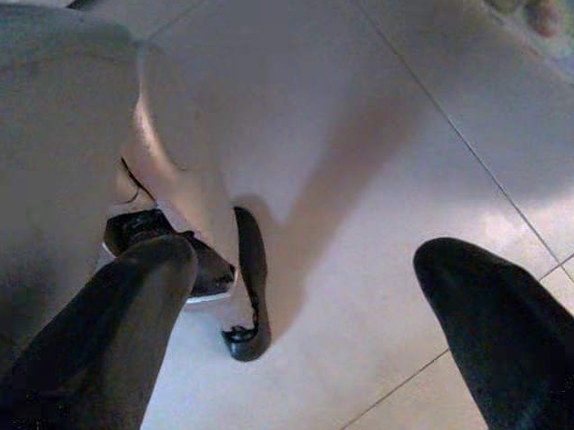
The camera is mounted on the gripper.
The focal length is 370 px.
In this picture, how far from the camera is pixel [491, 186]?
[A] 49.3 centimetres [B] 94.0 centimetres [C] 179.2 centimetres
[A]
From the camera, how far is pixel [506, 294]?
[A] 2.7 centimetres [B] 4.4 centimetres [C] 11.5 centimetres [D] 7.1 centimetres
[D]
What's the depth to pixel [387, 253]?
[A] 49.0 centimetres [B] 98.3 centimetres
[A]
distance from pixel [506, 294] to pixel [335, 396]?
[A] 46.7 centimetres [B] 180.1 centimetres [C] 353.8 centimetres [D] 91.7 centimetres
[A]
